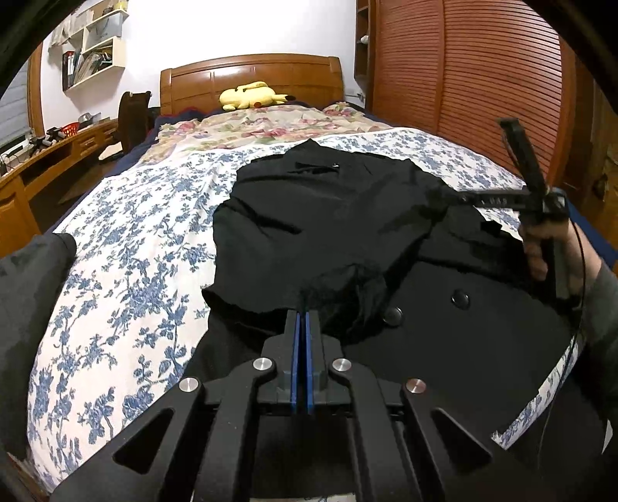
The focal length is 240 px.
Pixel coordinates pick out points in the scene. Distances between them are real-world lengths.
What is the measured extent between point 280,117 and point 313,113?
21.3 centimetres

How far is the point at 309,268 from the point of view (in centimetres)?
22.1

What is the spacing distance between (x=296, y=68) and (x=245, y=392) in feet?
6.680

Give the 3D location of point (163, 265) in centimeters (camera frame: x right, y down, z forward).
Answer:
(-17.7, 0.6, 26.5)

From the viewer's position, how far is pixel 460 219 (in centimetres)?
33.0

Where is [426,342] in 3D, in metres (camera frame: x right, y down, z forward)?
(0.102, 0.067, 0.171)

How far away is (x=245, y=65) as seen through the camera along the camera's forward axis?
1.295 m

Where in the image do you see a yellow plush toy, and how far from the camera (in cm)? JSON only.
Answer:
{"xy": [251, 94], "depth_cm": 130.0}

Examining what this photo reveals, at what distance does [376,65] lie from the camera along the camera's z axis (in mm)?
1203

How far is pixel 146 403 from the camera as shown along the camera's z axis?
0.124 m

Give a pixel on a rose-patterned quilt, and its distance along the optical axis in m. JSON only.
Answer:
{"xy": [262, 127], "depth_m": 1.033}

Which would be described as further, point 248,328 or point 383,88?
point 383,88

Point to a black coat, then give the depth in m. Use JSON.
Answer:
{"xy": [347, 231], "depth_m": 0.285}

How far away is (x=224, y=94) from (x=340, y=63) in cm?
103.5

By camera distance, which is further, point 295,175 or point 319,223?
point 295,175

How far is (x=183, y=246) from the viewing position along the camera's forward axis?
282mm

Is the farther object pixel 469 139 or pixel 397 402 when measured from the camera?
pixel 469 139

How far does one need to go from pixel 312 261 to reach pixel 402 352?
0.119m

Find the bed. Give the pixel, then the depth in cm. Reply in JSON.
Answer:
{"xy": [116, 247], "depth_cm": 29.8}

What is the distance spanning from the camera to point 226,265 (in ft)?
0.795

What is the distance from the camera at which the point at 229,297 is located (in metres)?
0.196
